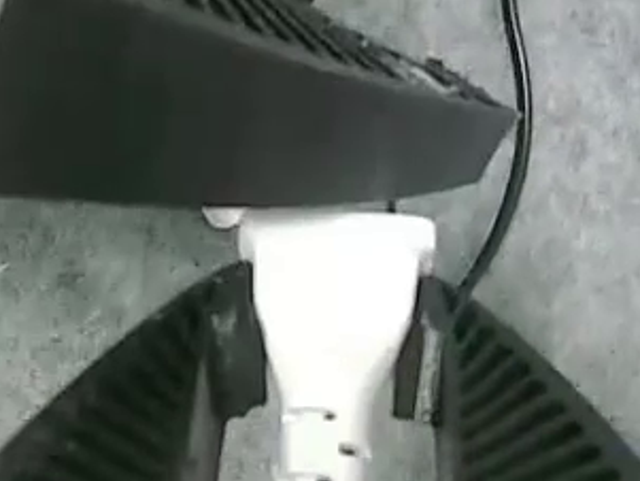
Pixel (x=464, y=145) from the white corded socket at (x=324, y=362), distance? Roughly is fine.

3 cm

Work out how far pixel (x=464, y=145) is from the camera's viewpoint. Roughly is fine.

12 cm

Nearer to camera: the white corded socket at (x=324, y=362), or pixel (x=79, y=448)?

Pixel (x=79, y=448)

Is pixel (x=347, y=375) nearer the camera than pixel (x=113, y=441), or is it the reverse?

Pixel (x=113, y=441)

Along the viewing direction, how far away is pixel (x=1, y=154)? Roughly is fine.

8 cm

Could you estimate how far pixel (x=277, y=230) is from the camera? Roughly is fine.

13 cm

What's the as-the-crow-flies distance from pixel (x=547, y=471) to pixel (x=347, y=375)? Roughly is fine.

3 cm

